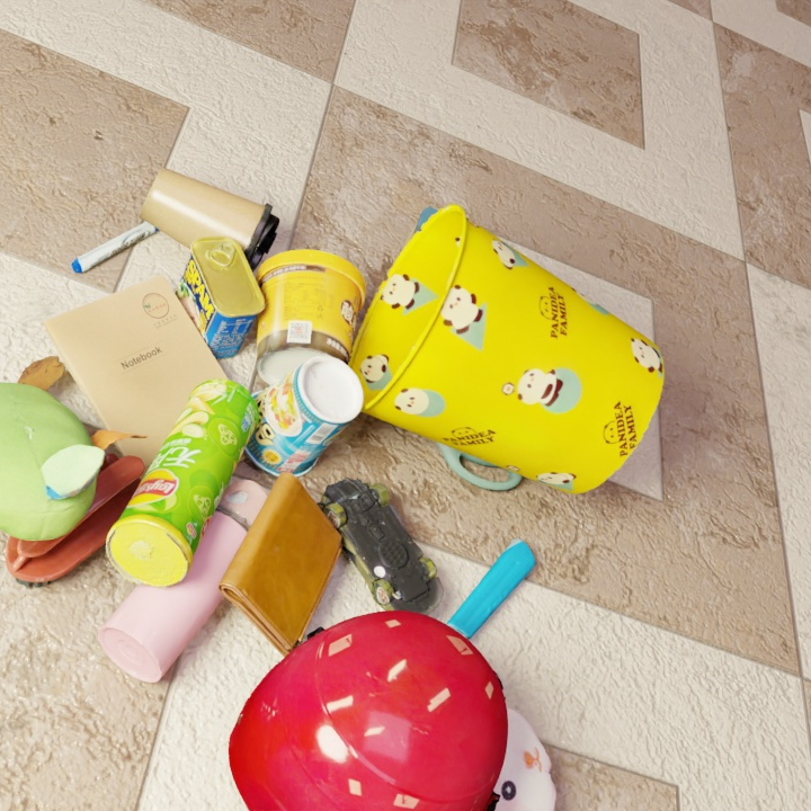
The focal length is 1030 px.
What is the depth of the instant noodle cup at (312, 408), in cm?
100.4
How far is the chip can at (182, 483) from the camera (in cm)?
90.8
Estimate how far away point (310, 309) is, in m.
1.023
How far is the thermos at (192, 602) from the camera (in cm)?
90.7
